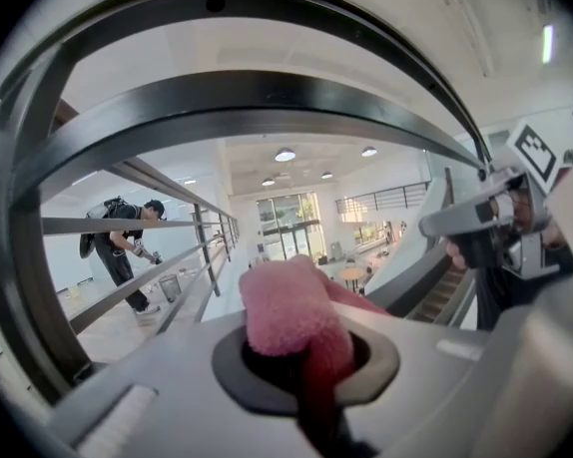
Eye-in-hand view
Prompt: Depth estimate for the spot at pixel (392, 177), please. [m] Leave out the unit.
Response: 4.843

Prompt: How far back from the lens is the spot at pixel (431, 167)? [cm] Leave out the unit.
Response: 350.7

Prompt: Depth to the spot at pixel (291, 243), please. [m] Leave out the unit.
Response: 7.298

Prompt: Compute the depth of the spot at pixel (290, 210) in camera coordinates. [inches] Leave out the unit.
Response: 284.7

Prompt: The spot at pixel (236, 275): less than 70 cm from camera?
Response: no

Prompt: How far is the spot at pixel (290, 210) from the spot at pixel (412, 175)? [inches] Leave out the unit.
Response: 210.5

